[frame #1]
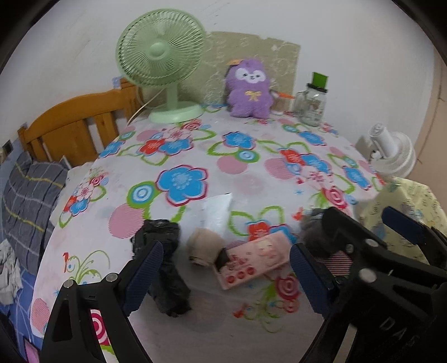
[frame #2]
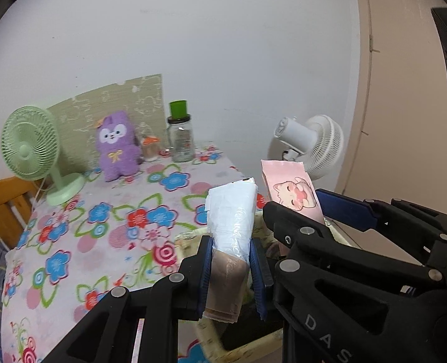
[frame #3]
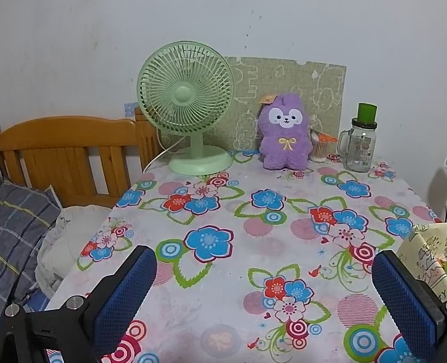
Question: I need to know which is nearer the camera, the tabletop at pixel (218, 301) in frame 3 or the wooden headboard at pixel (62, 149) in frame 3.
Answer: tabletop

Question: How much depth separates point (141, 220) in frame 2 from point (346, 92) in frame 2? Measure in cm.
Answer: 47.1

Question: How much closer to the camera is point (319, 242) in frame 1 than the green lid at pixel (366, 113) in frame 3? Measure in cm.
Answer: 41.3

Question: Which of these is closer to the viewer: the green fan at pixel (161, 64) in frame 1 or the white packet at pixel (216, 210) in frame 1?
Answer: white packet

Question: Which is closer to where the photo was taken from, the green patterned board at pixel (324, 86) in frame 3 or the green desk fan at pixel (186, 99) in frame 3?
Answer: green desk fan

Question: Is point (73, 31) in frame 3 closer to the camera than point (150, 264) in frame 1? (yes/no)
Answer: no

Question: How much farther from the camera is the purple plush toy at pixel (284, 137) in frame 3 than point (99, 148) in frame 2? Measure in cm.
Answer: 13.9

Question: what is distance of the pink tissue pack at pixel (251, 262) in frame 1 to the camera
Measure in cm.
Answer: 16.4

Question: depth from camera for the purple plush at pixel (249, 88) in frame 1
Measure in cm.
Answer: 41.9

